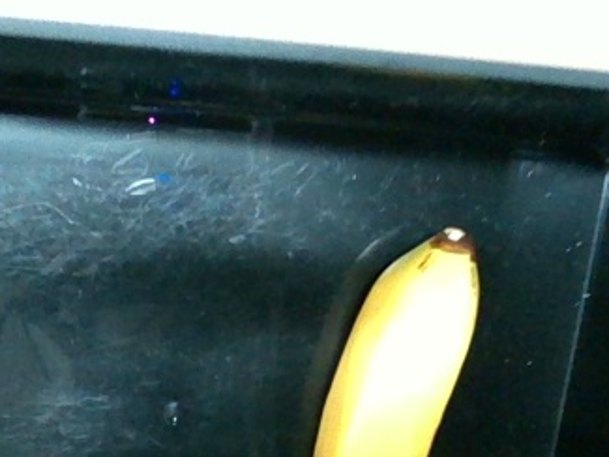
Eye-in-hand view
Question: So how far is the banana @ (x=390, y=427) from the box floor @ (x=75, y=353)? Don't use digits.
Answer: Five inches.

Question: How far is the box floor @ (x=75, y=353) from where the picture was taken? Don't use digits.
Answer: Ten inches.

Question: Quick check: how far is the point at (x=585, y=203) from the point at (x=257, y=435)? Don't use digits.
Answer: Six inches.

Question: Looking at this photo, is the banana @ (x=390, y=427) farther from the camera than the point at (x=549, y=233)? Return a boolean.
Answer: False

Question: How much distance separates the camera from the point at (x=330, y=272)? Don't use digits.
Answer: Eleven inches.

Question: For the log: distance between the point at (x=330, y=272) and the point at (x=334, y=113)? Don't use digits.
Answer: Two inches.

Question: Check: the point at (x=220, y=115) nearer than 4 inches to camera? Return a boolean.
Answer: False

